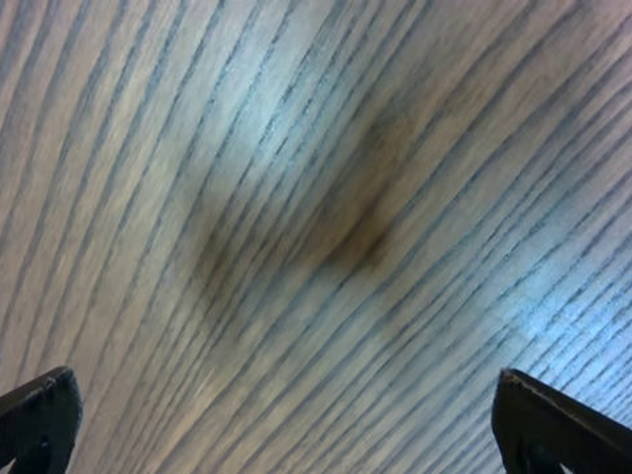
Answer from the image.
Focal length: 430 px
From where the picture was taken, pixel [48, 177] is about 14.6 centimetres away.
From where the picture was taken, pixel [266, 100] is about 13.3 centimetres away.
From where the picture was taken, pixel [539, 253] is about 13.8 centimetres away.
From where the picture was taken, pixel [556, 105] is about 12.6 centimetres away.
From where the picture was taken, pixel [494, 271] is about 14.1 centimetres away.
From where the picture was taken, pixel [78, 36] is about 13.2 centimetres away.
